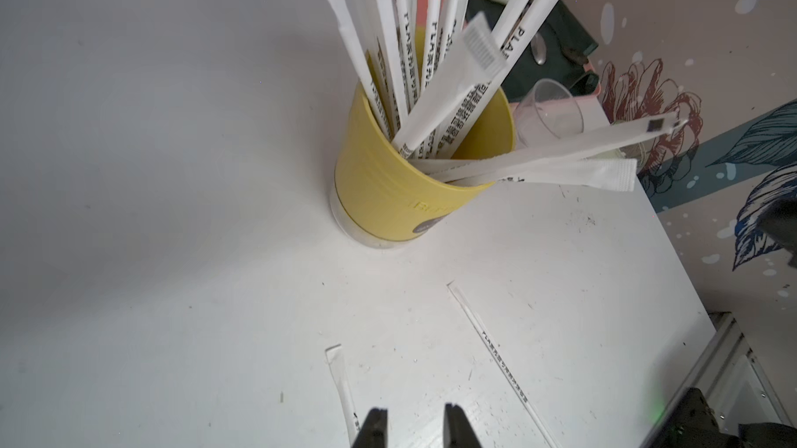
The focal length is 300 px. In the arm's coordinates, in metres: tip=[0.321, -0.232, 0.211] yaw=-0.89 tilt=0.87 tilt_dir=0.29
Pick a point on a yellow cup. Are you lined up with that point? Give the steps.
Yellow cup: pixel (391, 201)
Where the gripper would land if lowered straight down: (327, 377)
Offset right in the image ≈ 0.018 m
Offset up in the image ≈ 0.114 m
Image right, in the arm's axes = (cos(yaw), sin(yaw)) = (cos(-0.89), sin(-0.89)) = (0.629, -0.777)
Image up, in the arm's axes = (-sin(yaw), cos(yaw)) = (0.777, 0.629)
Move = offset right * image right + offset up * image up = 0.018 * (0.629, -0.777) + 0.114 * (0.777, 0.629) = (0.100, 0.058) m
Goal = tip + move = (0.321, -0.232) + (0.100, 0.058) = (0.421, -0.174) m
Distance to move = sqrt(0.100^2 + 0.058^2) = 0.116 m
Lined up (within 0.02 m)? 0.116 >= 0.02, so no
